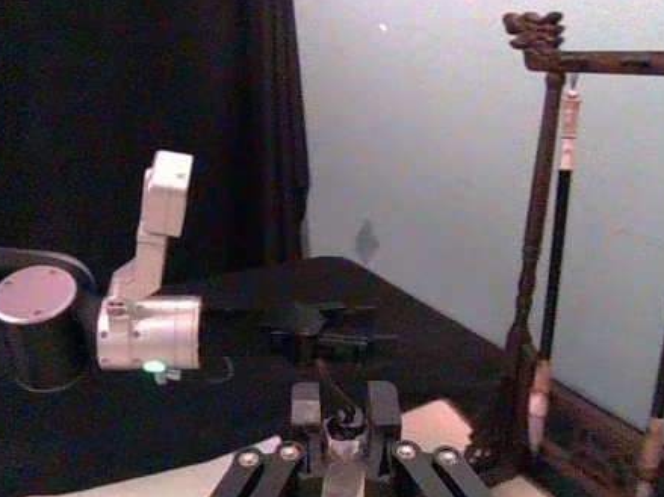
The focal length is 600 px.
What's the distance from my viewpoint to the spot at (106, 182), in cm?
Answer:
96.6cm
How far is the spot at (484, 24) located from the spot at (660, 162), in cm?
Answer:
24.9cm
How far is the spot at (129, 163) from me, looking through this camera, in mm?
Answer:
976mm
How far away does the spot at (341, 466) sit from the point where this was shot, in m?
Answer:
0.150m
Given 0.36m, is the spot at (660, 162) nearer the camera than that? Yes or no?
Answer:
no
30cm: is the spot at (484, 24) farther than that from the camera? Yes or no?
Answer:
yes
